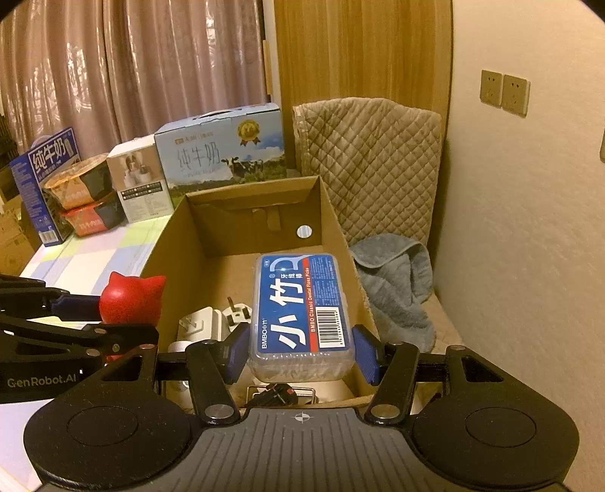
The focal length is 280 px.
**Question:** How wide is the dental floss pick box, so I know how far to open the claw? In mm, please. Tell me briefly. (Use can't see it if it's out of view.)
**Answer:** The dental floss pick box: about 47 mm.

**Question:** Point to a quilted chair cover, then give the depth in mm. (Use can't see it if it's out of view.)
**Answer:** <370, 159>, 685 mm

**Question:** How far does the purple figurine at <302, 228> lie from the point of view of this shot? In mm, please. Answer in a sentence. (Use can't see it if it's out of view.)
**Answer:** can't see it

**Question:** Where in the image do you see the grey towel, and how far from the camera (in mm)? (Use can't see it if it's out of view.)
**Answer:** <397, 276>, 722 mm

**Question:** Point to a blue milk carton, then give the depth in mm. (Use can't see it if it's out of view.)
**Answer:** <223, 151>, 538 mm

